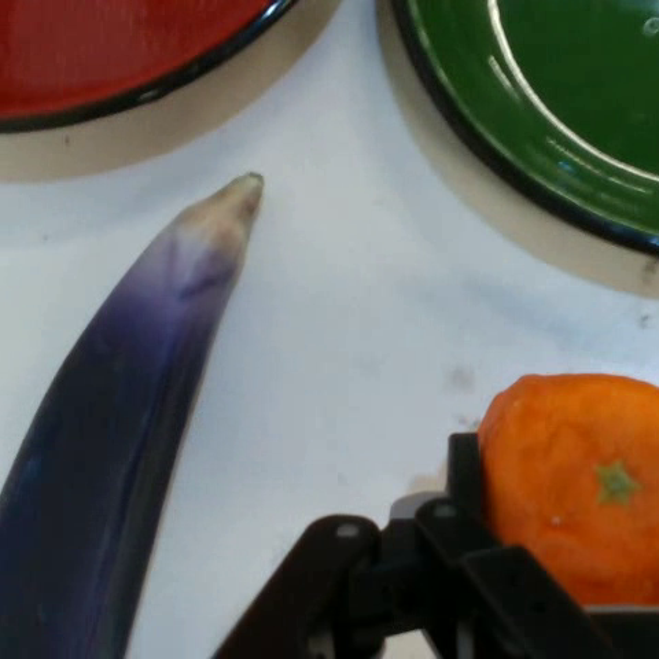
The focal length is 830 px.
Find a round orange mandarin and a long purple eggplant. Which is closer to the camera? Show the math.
Round orange mandarin: at (599, 483), depth ~ 15.5 cm
Long purple eggplant: at (100, 426), depth ~ 23.7 cm
Compare the depths: 15.5 < 23.7
Answer: round orange mandarin
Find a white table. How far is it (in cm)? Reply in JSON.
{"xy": [368, 342], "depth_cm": 27.5}
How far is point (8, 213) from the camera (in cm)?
29.1
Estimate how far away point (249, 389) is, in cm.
27.4
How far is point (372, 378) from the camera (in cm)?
27.3
